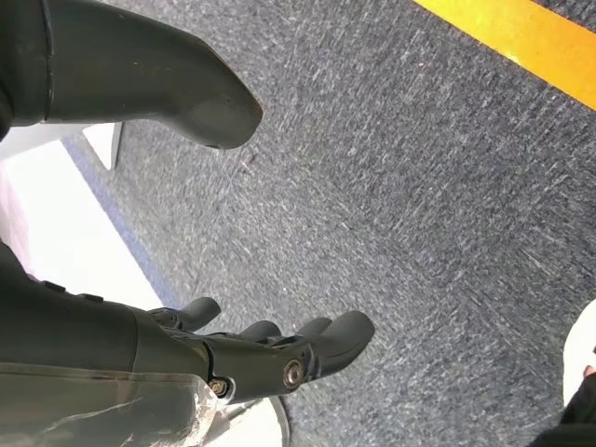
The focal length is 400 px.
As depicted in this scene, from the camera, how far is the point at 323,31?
67.2 cm

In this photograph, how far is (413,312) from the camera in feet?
2.216

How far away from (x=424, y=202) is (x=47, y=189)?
1.864 metres

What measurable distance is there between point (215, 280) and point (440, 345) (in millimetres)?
588

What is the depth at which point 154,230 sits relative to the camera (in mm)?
1205

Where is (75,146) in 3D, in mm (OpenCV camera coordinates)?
(-855, -297, 1465)

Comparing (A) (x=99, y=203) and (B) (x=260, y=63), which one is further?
(A) (x=99, y=203)

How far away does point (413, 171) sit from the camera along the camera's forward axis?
2.043 feet

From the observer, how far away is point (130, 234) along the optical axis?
4.323 feet

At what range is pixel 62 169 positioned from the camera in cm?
161.2

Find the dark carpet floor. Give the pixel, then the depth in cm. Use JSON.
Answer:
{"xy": [442, 186], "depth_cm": 60.0}

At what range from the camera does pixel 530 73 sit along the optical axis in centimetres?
50.3

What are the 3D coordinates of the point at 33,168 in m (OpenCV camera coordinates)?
(-1.333, -0.282, 1.897)

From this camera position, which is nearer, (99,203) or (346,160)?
(346,160)

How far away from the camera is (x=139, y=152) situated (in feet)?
3.799

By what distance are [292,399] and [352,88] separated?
69.4cm

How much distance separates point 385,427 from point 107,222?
3.824 ft

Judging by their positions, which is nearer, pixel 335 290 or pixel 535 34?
pixel 535 34
